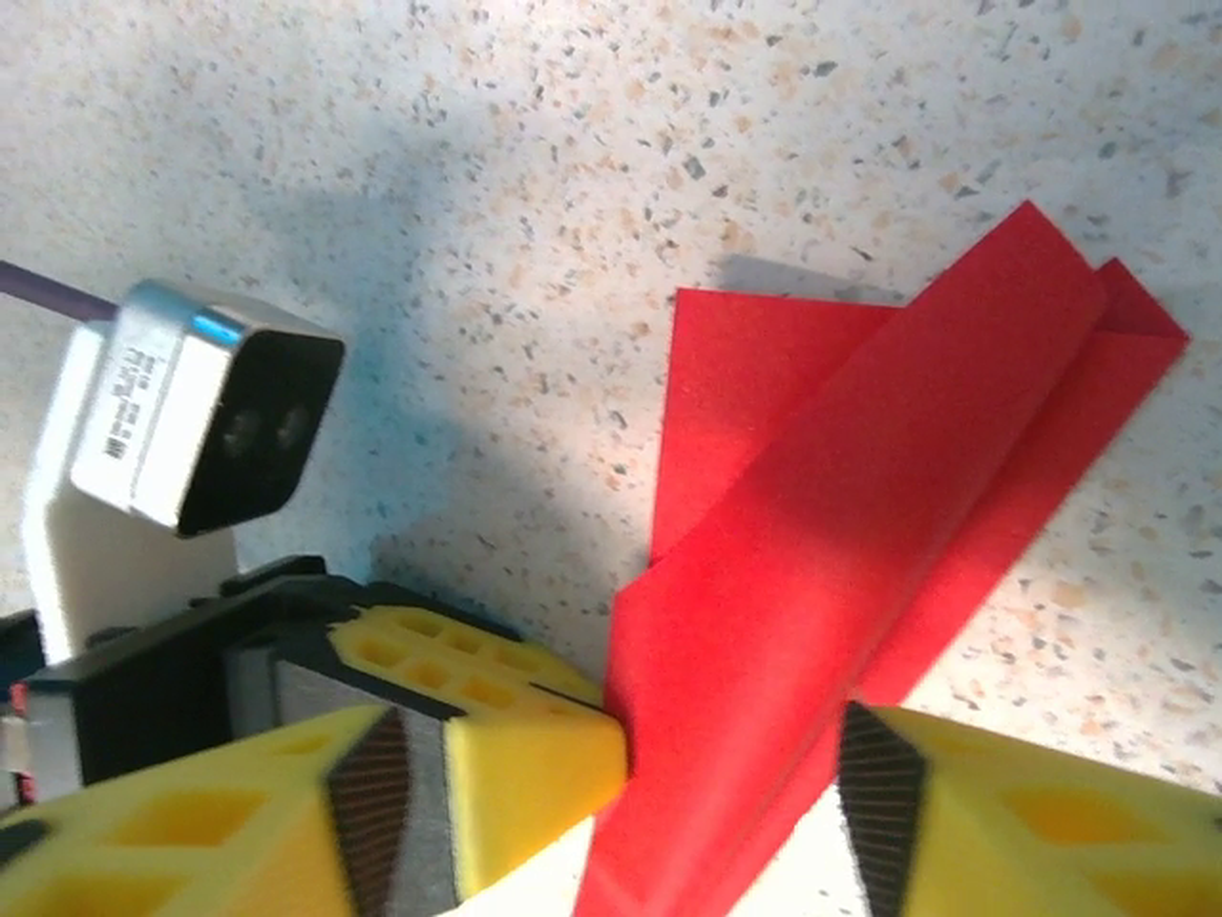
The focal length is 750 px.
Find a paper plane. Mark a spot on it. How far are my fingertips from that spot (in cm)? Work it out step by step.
Where the fingertips would meet: at (624, 744), depth ≈ 9.3 cm
Paper plane: at (858, 478), depth ≈ 12.0 cm
Ahead = object depth − fingertip depth = 12.0 − 9.3 = 2.7 cm
Right of the fingertips ≈ 3.8 cm
Down from the fingertips ≈ -3.3 cm
Total distance = √(ahead² + right² + down²) = √(2.7² + 3.8² + (-3.3)²) = 5.7 cm
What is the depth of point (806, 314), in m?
0.13
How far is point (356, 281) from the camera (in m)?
0.20
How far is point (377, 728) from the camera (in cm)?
8.3
